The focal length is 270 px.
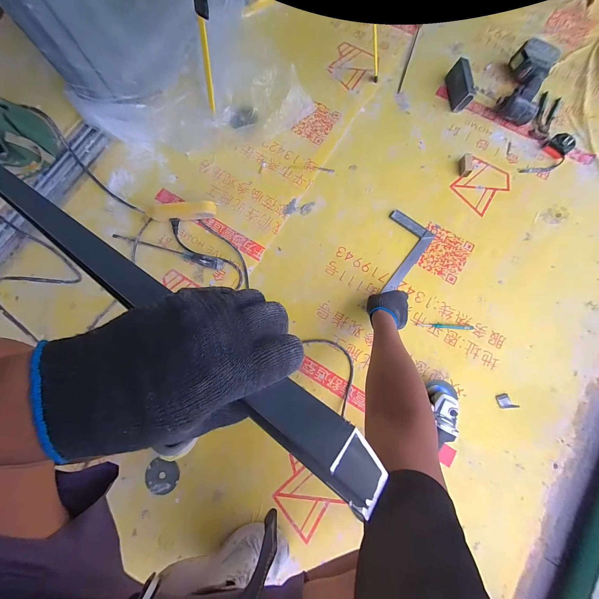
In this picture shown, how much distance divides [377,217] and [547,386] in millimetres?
609

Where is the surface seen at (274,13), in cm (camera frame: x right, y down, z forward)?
(-8.7, -98.0, 93.6)

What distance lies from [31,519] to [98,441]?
0.222m

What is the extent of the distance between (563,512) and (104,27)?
156.2 centimetres

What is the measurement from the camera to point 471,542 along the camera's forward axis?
0.615 metres

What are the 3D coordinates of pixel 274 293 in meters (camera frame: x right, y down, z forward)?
(-0.071, -0.017, 0.763)

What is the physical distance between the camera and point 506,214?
781 mm

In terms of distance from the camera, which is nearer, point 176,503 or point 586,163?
point 176,503

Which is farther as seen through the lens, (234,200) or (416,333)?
(234,200)

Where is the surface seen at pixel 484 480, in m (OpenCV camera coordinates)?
(0.435, 0.427, 0.641)

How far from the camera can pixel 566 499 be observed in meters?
0.620

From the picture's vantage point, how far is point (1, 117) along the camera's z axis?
0.739 m

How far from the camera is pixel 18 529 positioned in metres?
0.245

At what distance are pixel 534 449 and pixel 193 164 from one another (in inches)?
46.42

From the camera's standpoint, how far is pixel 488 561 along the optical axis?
60.0 cm

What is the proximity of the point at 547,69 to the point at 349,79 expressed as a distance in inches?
21.89

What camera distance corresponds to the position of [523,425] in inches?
25.99

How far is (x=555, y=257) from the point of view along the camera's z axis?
2.448 ft

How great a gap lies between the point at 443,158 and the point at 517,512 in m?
0.926

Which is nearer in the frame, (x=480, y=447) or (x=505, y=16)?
(x=480, y=447)

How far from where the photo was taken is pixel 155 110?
820 millimetres
